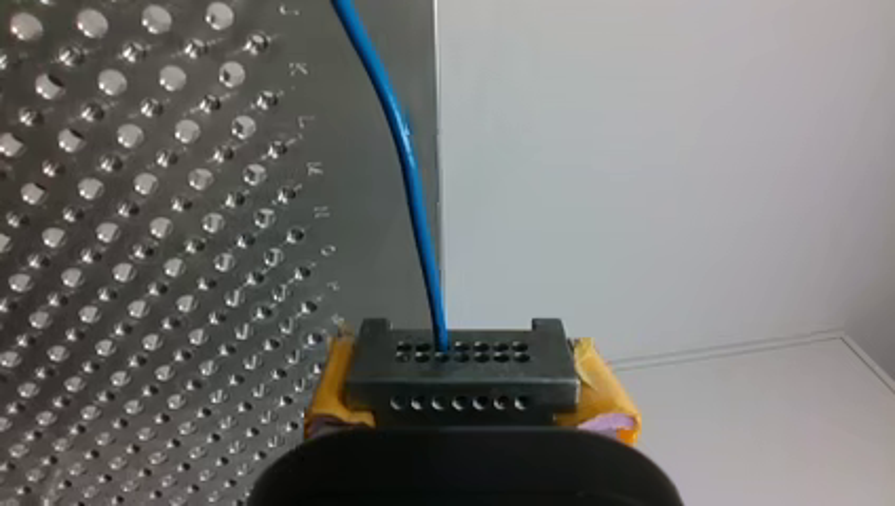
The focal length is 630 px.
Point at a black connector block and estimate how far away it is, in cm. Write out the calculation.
Position in the image: (465, 370)
Edge pixels: (349, 372), (575, 372)
Apparent span = 575 - 349 = 226 px
True span ≈ 4.0 cm
Depth = focal length · true span / apparent span = 630 · 4.0 / 226 = 11.2 cm
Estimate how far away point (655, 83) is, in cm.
95.2
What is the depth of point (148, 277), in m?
0.268
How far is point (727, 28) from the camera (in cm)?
91.9
